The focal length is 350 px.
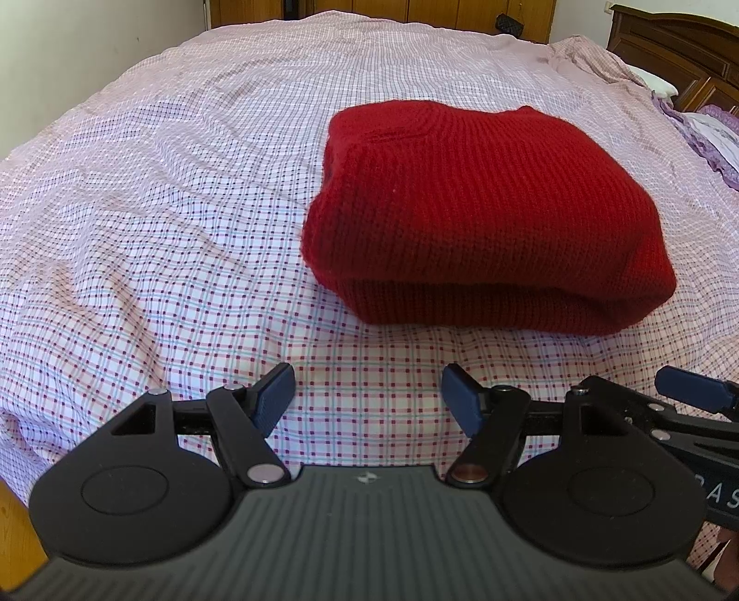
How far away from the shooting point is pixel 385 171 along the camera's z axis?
5.33 inches

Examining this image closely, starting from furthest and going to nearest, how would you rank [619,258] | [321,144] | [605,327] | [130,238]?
[321,144], [130,238], [605,327], [619,258]

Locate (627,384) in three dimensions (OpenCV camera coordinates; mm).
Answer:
(163, 54, 169)

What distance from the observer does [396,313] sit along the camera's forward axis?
0.178m

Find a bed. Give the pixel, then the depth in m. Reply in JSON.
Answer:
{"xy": [161, 208], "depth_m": 0.249}

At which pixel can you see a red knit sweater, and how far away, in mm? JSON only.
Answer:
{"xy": [485, 217], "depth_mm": 137}

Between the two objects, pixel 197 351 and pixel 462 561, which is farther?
pixel 197 351

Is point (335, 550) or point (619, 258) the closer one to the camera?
point (335, 550)

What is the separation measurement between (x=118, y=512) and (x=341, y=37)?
40.83 inches

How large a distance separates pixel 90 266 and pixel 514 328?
28.4cm

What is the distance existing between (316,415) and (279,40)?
97.6 cm

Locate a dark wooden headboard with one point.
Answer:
(679, 45)

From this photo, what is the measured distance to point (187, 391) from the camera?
0.538ft

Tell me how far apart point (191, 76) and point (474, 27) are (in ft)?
8.517

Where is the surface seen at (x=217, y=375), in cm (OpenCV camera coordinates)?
(-7.8, 4.1, 16.9)

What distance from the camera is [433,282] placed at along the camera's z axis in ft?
0.509

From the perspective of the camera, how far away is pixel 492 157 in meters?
0.156

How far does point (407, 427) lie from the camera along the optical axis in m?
0.160

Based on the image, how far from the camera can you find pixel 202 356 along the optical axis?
0.576ft

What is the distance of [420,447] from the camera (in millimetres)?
156
